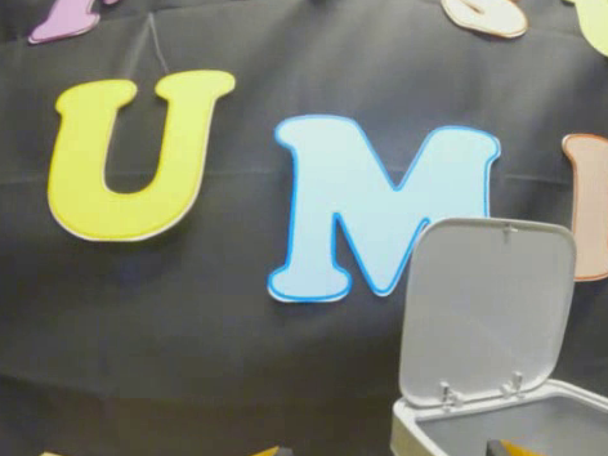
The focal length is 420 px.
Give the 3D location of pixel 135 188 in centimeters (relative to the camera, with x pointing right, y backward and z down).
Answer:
(-30.0, -69.1, -8.5)

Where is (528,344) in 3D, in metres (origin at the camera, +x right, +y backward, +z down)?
(0.250, -0.395, 0.146)

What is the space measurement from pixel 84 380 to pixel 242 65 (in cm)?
70.7

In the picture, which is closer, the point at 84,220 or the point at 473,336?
the point at 473,336

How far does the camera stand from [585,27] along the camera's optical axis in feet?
2.587

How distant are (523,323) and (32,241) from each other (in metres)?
0.809

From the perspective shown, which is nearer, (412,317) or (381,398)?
(412,317)

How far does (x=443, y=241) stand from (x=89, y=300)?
592 mm

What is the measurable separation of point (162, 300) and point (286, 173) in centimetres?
31.7

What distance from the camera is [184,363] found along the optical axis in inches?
25.25

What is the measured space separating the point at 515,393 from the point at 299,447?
421 mm

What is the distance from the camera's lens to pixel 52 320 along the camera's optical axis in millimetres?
637

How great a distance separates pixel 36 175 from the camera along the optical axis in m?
0.685

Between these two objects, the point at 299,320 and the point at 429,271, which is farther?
the point at 299,320

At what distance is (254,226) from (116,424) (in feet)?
1.575

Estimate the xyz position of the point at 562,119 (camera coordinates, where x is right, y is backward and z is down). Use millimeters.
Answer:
(550, -756, -297)

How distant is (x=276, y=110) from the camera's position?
0.712 metres

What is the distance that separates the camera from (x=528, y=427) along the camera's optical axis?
14.55 inches

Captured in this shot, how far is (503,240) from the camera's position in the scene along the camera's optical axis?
39.2cm

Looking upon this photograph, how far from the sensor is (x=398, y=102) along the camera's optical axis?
0.729 metres

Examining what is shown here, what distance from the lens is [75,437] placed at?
60.9 centimetres
